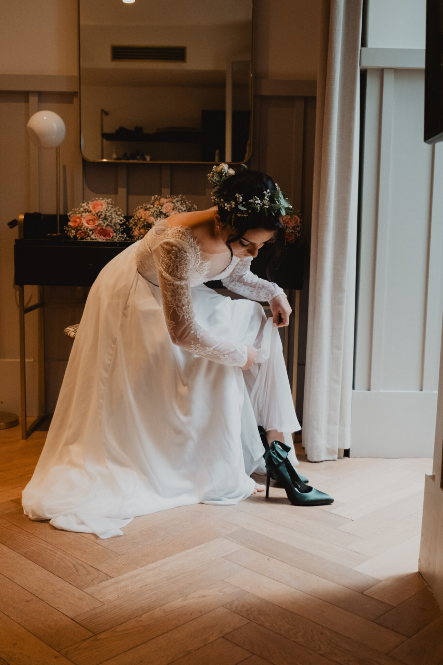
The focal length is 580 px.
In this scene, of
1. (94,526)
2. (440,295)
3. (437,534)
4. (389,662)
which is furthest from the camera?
(440,295)

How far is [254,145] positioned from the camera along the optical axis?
314cm

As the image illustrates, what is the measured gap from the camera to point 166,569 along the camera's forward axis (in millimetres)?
1679

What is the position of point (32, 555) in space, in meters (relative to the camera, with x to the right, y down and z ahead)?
(-0.57, 0.67, 1.75)

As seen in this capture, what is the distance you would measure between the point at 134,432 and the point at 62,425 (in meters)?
0.30

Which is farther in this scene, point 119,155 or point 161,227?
point 119,155

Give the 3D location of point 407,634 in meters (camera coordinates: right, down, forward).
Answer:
(0.44, 0.71, 1.38)

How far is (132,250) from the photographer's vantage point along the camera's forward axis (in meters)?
2.40

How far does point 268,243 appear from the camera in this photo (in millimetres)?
2436

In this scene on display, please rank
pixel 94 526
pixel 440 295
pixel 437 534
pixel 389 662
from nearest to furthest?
pixel 389 662, pixel 437 534, pixel 94 526, pixel 440 295

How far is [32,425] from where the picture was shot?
3.11 meters

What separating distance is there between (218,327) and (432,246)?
1102 mm

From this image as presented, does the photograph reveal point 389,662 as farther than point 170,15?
No

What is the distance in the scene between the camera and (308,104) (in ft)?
10.3

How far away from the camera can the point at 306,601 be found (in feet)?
4.99

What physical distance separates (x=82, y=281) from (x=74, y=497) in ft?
3.76

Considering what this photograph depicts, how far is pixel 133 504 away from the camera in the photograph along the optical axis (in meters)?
2.02

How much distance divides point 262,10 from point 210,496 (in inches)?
97.3

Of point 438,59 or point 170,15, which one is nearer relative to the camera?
point 438,59

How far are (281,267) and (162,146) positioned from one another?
0.96 meters

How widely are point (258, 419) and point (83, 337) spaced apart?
0.78 metres

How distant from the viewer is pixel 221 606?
1.49 m

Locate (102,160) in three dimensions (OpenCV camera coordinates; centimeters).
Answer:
(-63, -91, 311)
